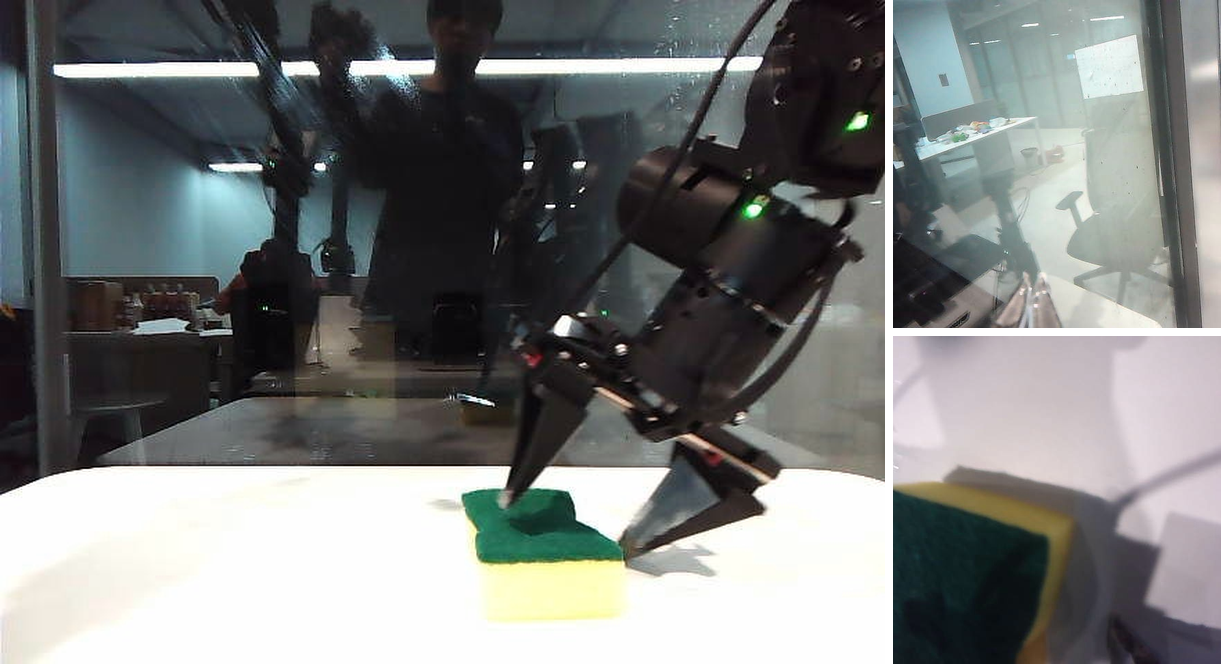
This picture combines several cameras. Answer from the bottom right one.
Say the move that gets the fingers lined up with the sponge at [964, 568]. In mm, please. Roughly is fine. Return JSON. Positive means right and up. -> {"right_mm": -7, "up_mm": 20}
